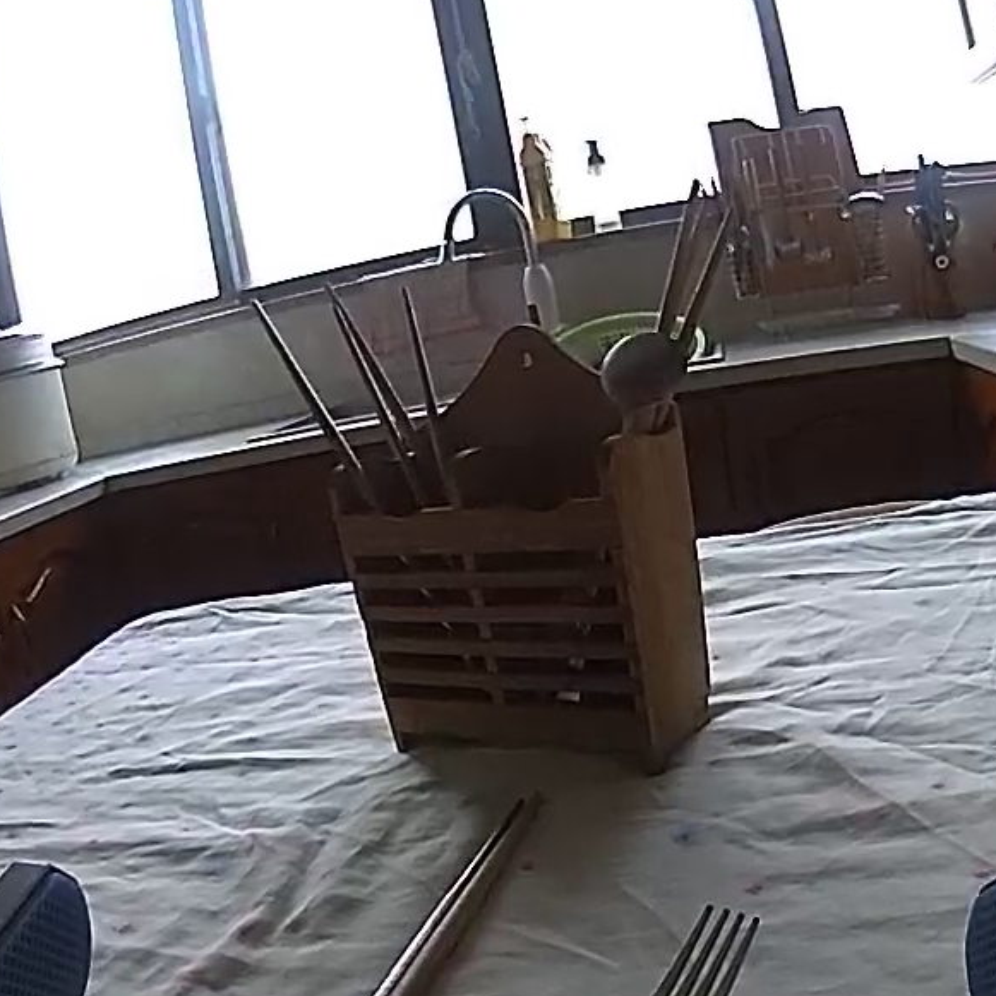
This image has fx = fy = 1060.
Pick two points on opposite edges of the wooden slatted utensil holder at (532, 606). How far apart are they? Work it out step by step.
Real size ≈ 18.5 cm
Edge pixels: (495, 344), (539, 744)
Size in the image = √((539 − 495)² + (744 − 344)²) = 402 px
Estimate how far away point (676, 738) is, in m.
0.443
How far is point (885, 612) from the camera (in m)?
0.550
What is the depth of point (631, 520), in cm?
41.1
